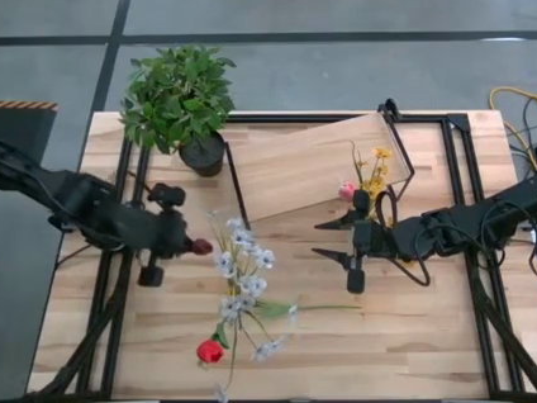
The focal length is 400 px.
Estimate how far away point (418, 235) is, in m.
0.637
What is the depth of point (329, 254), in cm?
74.8
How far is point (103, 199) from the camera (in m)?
0.630
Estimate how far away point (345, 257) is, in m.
0.722
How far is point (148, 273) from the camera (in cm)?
69.1
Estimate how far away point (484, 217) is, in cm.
68.9
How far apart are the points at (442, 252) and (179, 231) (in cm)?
44.3
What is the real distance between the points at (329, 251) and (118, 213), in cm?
37.3
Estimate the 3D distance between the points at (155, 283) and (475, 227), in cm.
55.4
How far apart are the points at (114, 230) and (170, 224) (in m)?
0.102
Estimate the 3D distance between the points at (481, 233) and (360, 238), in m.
0.396
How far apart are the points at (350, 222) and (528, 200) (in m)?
0.300
